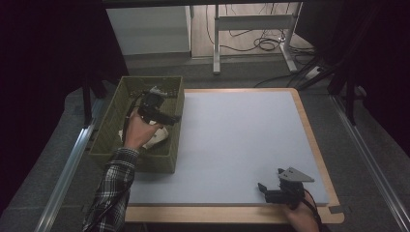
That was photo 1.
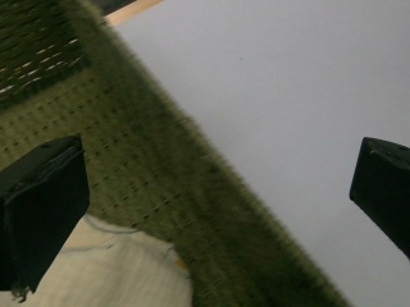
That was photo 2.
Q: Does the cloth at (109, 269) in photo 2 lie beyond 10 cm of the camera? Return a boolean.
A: True
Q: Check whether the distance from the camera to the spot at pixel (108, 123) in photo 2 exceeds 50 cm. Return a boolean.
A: False
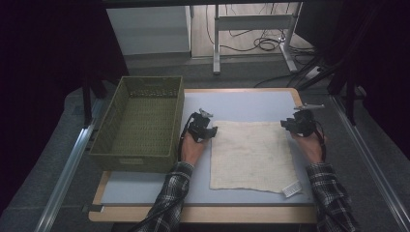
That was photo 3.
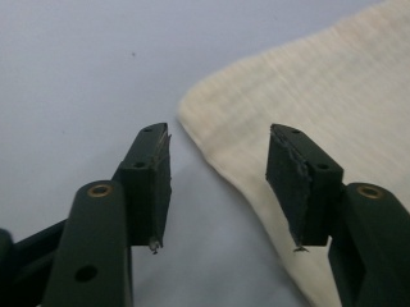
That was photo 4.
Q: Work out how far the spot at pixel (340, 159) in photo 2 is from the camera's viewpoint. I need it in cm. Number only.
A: 25.9
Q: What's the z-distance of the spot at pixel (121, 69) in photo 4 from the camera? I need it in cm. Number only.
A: 15.7
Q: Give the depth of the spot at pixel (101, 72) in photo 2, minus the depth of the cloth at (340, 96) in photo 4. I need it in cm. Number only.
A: 11.0
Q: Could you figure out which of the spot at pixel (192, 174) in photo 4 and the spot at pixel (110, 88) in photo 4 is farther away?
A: spot at pixel (110, 88) in photo 4
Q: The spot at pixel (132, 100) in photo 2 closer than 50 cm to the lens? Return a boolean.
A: True
